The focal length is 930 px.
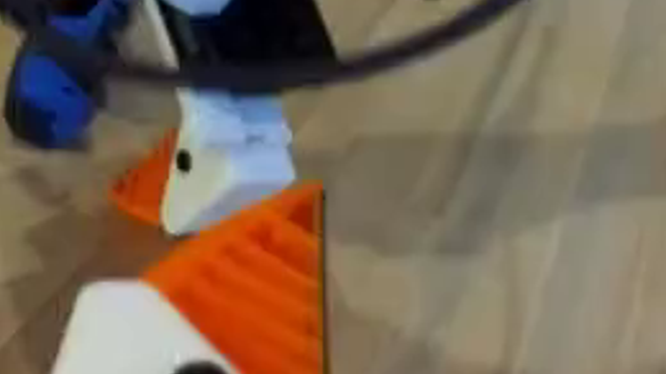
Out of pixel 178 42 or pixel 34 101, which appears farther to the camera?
pixel 34 101

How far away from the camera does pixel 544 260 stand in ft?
1.41

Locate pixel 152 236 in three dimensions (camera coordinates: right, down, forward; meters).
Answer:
(-0.082, 0.022, 0.420)

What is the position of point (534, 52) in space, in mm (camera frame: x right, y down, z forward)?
(125, -84, 581)

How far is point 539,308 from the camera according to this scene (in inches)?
15.95

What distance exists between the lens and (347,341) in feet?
1.25

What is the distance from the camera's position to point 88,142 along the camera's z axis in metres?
0.47

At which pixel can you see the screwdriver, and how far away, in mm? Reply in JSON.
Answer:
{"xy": [55, 83], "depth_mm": 445}

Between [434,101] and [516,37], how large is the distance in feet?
0.33

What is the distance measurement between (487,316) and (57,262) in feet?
0.61

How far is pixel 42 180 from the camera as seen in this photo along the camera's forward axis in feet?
1.46

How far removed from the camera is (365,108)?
51.7 cm

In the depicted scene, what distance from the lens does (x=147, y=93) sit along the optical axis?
0.51m

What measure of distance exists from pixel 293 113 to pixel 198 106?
6.26 inches

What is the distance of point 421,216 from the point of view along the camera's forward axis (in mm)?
447

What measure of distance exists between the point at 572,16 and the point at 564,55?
2.14 inches

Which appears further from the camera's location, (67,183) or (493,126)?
(493,126)
